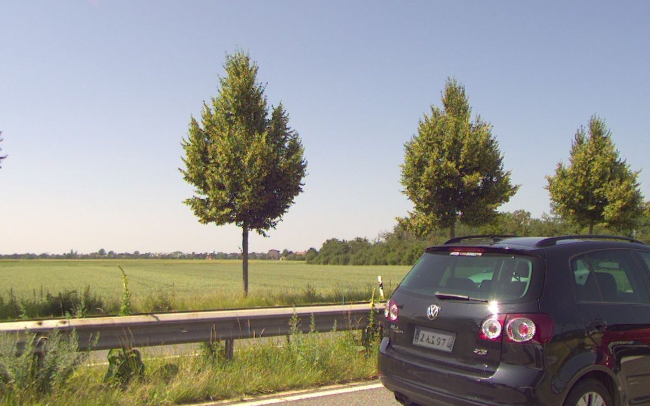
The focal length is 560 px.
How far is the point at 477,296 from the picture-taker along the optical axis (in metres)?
3.98

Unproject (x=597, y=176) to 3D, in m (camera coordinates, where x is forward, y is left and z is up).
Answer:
(35.89, -16.53, 1.50)

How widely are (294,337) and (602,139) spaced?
111 feet

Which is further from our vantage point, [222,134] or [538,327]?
[222,134]

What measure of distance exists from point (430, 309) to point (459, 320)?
230mm

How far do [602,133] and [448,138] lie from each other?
45.0 ft

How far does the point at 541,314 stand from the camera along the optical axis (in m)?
3.82

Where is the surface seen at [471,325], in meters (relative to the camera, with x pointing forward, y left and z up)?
(4.11, -1.06, -0.87)

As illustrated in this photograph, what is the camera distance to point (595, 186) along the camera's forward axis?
3587 cm

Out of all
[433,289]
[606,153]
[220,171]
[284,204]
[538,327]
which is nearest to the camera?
[538,327]

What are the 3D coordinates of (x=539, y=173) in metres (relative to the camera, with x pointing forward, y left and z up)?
(37.94, -13.91, 1.78)

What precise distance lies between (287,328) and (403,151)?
25.6m

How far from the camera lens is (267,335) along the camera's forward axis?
7.06 meters

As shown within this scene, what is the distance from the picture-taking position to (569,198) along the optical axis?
3660cm

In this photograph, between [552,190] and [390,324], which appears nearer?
[390,324]

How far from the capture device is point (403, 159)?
3151cm

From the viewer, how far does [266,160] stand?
860 inches

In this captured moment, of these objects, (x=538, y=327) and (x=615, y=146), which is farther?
(x=615, y=146)

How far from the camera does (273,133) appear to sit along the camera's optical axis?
23.5 metres

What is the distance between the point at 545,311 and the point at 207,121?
67.4 feet

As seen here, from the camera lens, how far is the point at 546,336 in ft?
12.5

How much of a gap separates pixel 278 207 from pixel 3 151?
1055 cm

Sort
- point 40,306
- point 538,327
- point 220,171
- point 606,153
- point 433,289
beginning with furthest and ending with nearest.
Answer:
1. point 606,153
2. point 220,171
3. point 40,306
4. point 433,289
5. point 538,327
